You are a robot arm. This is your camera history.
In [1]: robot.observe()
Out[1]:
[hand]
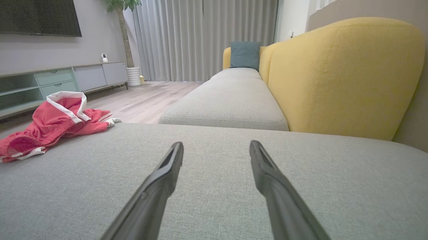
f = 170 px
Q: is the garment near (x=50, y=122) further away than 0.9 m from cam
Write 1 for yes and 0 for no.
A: 0
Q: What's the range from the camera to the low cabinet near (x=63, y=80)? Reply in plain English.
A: 1.93 m or so.
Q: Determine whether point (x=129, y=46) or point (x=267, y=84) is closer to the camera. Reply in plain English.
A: Should be point (x=267, y=84).
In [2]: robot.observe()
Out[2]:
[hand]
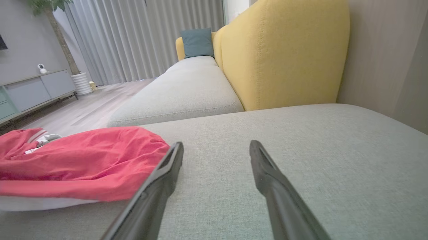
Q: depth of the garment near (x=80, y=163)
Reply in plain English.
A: 0.24 m from the camera.
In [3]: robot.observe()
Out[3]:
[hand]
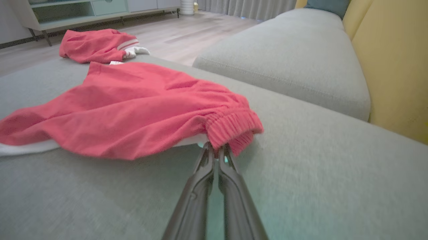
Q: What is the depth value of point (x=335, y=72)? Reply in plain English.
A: Somewhere near 0.47 m.
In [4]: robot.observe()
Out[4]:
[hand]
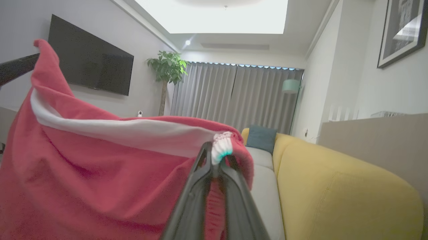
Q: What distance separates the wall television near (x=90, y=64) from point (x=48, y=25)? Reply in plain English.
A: Best guess: 0.56 m.
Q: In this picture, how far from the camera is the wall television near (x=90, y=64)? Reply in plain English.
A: The wall television near (x=90, y=64) sits about 2.20 m away.
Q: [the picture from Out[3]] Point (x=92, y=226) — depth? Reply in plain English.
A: That's 0.13 m.
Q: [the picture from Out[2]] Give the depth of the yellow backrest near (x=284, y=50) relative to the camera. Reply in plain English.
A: 0.48 m or so.
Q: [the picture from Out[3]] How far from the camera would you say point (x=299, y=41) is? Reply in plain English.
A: Its depth is about 0.64 m.
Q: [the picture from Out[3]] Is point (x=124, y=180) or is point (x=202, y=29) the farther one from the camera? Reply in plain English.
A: Farther: point (x=202, y=29)
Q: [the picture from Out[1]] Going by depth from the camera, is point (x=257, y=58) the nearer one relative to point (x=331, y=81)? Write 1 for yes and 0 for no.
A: 0
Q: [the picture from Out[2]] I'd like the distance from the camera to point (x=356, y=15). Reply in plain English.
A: 0.47 m.
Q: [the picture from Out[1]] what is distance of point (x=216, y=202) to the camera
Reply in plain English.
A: That's 0.23 m.
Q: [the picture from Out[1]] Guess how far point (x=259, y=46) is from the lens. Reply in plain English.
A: Approximately 2.60 m.
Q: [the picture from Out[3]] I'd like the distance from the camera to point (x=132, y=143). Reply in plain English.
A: Its depth is about 0.14 m.
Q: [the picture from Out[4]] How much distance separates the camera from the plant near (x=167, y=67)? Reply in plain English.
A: That's 3.36 m.
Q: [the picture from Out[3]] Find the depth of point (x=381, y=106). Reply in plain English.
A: 0.42 m.
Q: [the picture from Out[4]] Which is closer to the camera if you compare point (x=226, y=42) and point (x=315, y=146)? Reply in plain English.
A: Point (x=315, y=146), I think.
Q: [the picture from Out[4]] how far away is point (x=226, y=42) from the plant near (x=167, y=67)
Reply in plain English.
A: About 1.42 m apart.
